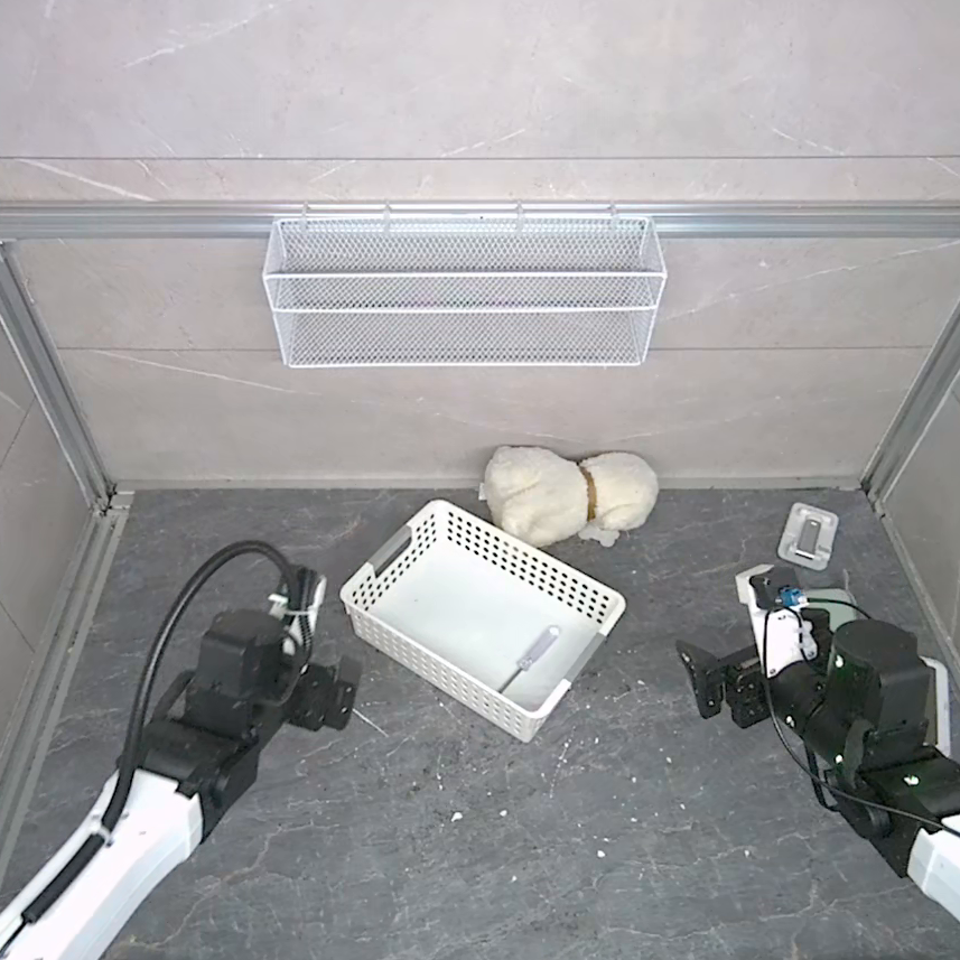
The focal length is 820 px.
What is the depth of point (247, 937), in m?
0.829
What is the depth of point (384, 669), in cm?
102.8
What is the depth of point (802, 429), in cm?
120.3
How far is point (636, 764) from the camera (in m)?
0.953
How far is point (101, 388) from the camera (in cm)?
112.9
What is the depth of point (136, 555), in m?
1.158
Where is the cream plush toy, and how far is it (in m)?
(542, 496), 1.088 m
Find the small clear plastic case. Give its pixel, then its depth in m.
(810, 529), 1.162 m
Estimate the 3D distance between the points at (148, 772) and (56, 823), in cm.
44.1
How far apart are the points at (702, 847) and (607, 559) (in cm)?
40.9
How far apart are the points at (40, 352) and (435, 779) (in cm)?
73.9
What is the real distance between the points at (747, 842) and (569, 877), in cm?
20.2
